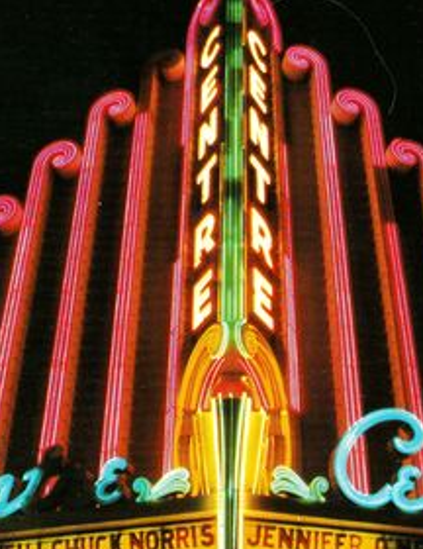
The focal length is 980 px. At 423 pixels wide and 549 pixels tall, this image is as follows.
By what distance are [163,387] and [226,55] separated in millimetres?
5947

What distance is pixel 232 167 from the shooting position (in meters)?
16.2

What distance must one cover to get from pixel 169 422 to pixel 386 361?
4.68 m

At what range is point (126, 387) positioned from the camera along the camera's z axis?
1664 cm

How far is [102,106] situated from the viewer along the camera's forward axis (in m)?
20.9

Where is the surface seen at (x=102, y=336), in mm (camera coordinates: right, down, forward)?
(-2038, 1158, 18410)

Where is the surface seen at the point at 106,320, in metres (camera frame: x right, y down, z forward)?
(-1.98, 0.87, 18.57)

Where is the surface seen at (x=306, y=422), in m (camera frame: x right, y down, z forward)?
(1.65, 2.56, 16.83)

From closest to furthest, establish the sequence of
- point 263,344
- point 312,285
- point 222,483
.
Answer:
point 222,483
point 263,344
point 312,285

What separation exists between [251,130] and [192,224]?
2078mm

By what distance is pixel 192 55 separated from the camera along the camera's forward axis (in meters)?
20.0

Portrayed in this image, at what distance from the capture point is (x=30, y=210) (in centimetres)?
1962

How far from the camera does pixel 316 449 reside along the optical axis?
16.5 meters

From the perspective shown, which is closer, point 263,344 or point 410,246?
point 263,344

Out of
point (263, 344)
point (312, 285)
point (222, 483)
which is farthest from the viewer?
point (312, 285)

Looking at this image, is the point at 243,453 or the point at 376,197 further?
the point at 376,197

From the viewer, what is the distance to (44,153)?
67.5ft

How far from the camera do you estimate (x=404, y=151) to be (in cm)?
2046

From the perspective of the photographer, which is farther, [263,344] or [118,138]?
[118,138]

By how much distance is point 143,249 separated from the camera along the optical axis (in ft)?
61.7

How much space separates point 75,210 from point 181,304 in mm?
4483

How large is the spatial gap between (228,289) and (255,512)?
4185mm

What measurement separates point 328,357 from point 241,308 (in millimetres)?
3358
